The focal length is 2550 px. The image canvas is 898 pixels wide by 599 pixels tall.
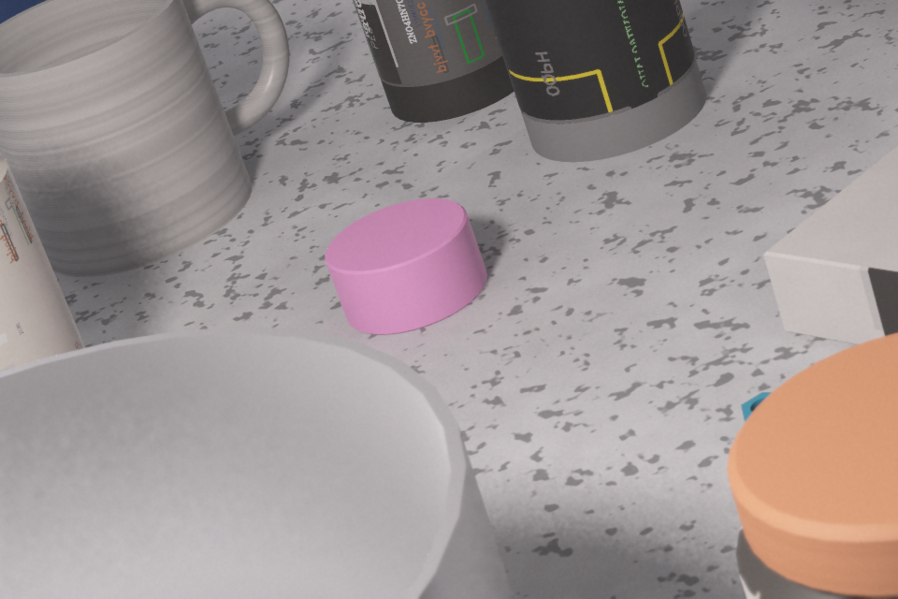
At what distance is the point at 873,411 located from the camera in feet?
1.490

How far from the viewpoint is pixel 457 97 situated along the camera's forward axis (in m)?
0.944

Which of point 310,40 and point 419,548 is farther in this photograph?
point 310,40

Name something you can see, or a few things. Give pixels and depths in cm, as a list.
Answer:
- mug (126, 127): 89.3 cm

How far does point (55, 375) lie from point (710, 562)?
0.172 metres

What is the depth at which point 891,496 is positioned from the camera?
42.9cm

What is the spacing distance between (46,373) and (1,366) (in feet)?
0.558

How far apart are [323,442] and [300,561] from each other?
39mm

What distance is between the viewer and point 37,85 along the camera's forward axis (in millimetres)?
884

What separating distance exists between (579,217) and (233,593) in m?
0.271

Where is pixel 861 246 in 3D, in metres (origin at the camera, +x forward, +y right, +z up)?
(0.702, 0.113, 0.015)

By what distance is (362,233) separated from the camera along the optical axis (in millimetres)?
821

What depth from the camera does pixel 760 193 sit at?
81.3 centimetres

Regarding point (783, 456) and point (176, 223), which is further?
point (176, 223)

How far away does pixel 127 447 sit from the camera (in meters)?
0.589

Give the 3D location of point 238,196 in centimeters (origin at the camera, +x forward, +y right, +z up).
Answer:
(93.1, -7.7, 3.8)

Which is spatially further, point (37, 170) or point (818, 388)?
point (37, 170)

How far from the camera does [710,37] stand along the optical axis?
3.083ft
